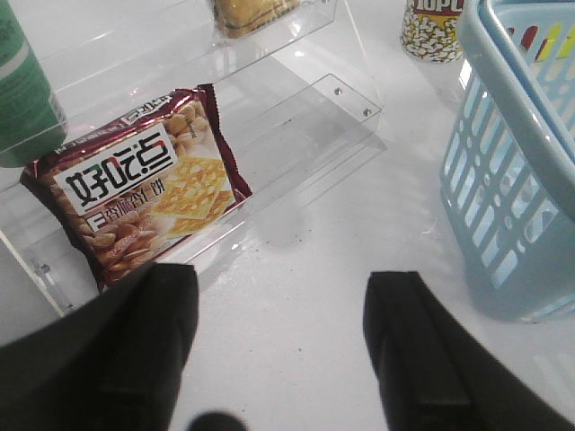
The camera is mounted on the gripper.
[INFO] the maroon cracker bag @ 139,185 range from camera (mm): 323
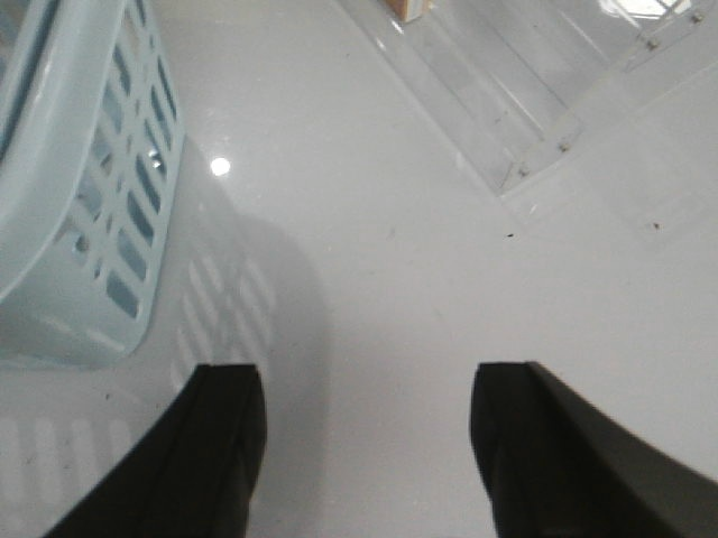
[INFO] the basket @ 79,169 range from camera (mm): 153
